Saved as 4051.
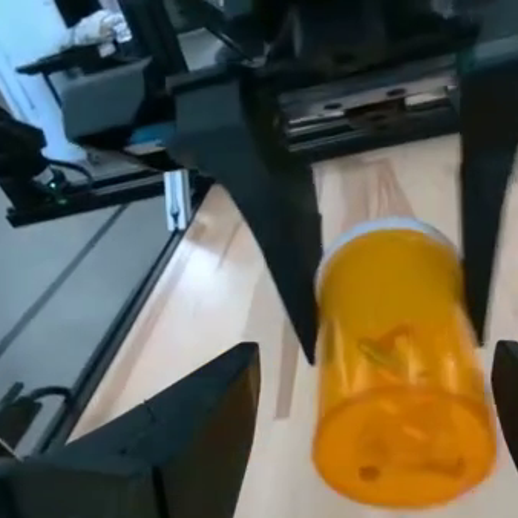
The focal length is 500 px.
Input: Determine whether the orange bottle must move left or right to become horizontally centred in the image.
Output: left
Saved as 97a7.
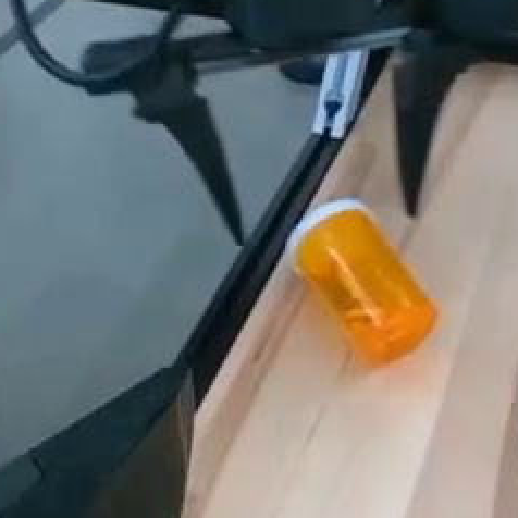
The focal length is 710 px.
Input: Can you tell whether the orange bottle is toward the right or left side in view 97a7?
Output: right
